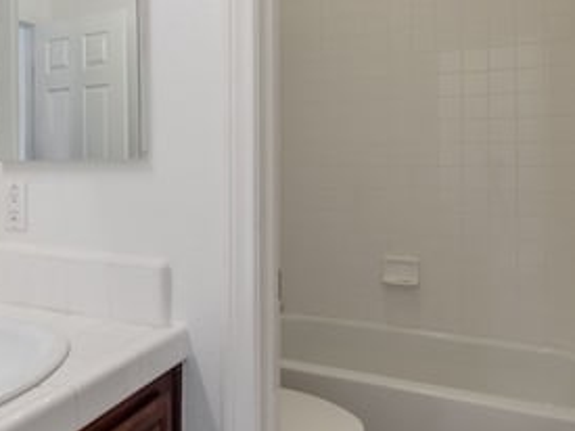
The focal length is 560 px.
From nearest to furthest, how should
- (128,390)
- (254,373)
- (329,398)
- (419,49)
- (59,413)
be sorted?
(59,413)
(128,390)
(254,373)
(329,398)
(419,49)

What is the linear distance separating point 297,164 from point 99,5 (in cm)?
171

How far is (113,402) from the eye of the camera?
34.1 inches

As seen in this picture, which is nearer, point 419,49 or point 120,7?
point 120,7

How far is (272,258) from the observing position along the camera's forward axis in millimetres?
1122

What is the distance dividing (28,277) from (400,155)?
181 centimetres

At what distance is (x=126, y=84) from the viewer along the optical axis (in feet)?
3.63

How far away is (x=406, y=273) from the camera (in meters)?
2.59

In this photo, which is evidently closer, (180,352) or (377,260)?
(180,352)

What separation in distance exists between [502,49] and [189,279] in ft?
6.13

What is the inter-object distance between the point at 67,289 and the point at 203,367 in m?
0.33

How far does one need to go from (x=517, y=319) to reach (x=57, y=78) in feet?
6.67

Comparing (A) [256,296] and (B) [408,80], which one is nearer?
(A) [256,296]

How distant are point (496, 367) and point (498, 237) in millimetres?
531

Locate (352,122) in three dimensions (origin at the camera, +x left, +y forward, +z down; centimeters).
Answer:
(-28, 267, -44)

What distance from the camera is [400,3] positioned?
255 cm

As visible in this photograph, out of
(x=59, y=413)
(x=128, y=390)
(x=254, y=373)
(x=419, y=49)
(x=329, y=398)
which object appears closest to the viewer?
(x=59, y=413)

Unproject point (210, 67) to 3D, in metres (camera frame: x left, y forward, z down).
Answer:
(0.15, 1.06, -0.28)

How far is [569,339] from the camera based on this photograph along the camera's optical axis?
2.35 metres

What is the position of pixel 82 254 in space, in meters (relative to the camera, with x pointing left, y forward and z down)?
(0.44, 1.15, 0.08)

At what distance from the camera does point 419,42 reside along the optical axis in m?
2.53

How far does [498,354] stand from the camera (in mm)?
2452

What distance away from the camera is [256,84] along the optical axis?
1034 millimetres
